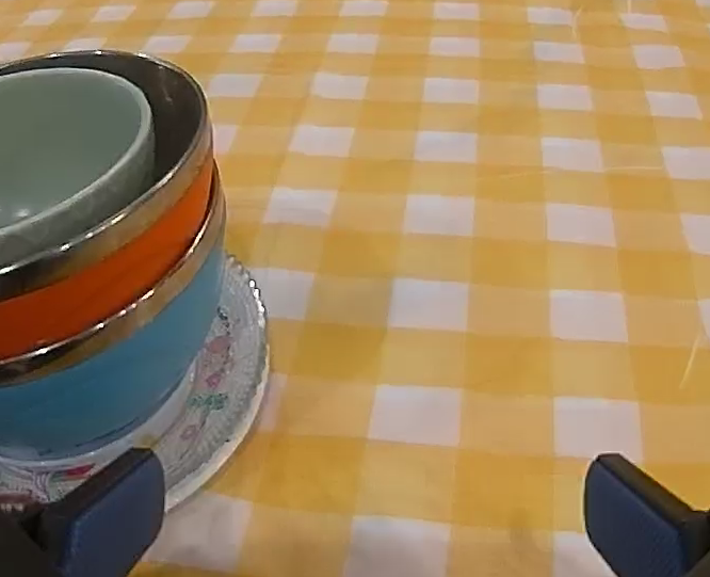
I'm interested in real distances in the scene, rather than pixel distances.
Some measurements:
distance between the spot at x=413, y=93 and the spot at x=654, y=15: 0.199 meters
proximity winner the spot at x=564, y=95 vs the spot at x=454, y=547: the spot at x=454, y=547
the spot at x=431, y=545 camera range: 0.247 meters
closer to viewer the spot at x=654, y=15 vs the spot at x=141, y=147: the spot at x=141, y=147
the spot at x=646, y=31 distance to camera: 0.483 meters
